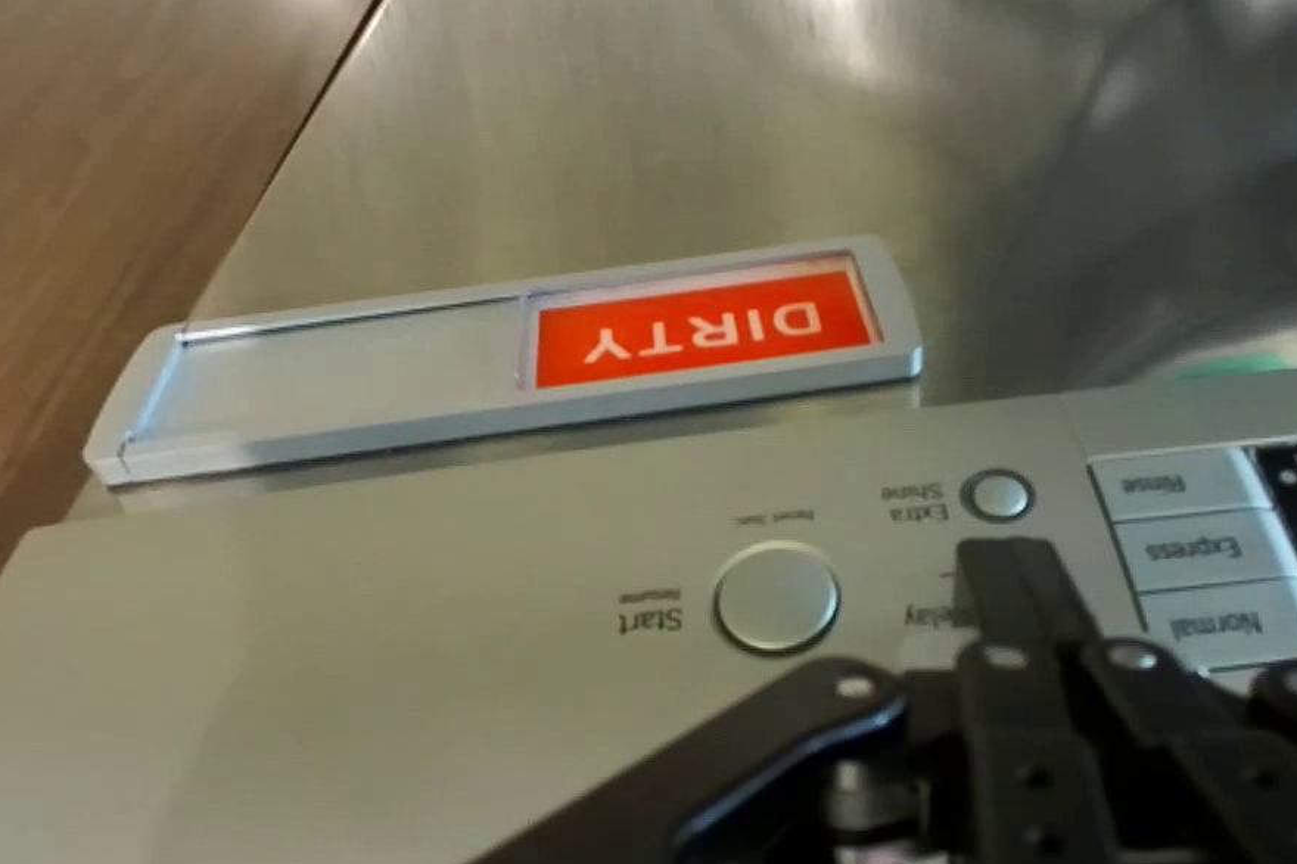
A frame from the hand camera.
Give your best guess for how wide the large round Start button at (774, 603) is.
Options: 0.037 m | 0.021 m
0.021 m
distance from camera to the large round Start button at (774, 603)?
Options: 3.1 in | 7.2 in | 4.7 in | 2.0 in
7.2 in
